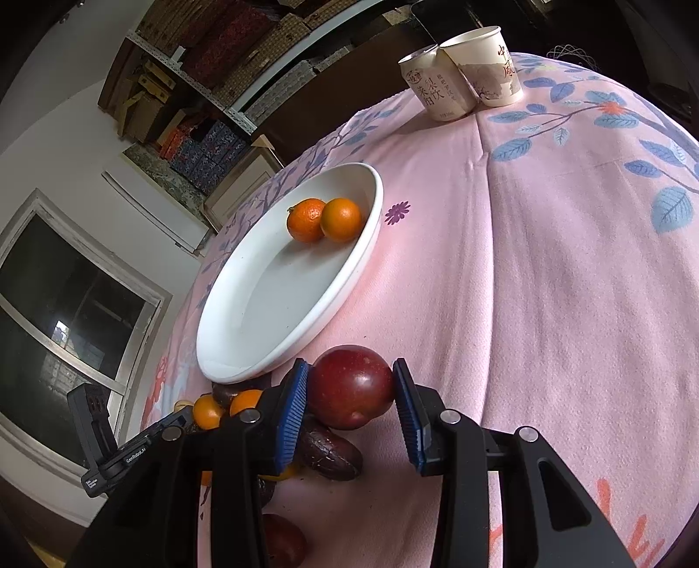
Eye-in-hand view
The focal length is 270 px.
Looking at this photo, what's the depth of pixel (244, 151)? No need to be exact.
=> 121 cm
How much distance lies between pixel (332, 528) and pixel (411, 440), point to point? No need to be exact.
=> 9 cm
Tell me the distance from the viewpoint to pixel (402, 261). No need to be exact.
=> 18 cm
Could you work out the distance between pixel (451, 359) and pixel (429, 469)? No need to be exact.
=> 7 cm
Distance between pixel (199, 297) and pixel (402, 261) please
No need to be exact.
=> 46 cm
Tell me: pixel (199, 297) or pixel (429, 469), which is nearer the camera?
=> pixel (429, 469)
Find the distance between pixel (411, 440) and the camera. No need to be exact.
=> 7 cm
